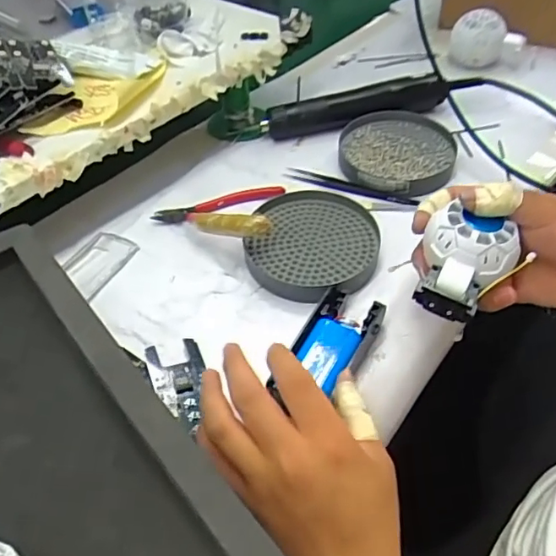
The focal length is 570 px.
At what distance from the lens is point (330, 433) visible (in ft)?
0.99

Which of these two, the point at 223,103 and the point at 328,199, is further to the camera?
the point at 223,103

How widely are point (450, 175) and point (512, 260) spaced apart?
19.0 centimetres

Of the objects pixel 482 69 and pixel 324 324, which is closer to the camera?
pixel 324 324

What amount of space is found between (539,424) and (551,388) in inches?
1.82

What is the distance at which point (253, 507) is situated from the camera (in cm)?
30.8

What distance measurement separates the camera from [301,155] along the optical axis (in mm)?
590

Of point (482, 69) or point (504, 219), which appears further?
point (482, 69)

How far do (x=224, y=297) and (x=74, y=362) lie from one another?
16.1 centimetres

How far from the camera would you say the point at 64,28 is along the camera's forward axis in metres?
0.62

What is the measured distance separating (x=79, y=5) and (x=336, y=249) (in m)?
0.40

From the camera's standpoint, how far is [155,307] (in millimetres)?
454

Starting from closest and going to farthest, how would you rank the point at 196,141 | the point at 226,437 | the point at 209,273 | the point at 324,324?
the point at 226,437 → the point at 324,324 → the point at 209,273 → the point at 196,141

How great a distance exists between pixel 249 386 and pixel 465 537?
0.49m

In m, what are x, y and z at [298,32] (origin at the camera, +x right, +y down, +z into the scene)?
(0.021, -0.253, 0.586)

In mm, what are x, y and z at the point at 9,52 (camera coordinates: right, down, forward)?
(-229, -193, 486)

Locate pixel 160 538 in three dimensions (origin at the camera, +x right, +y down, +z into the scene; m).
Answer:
(-0.053, 0.118, 0.258)

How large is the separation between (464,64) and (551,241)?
16.09 inches

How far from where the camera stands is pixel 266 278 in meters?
0.46

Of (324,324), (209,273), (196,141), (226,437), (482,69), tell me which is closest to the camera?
(226,437)

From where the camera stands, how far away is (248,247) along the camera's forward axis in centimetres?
47.9

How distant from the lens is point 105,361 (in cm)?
31.5

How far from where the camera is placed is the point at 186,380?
39.3 centimetres
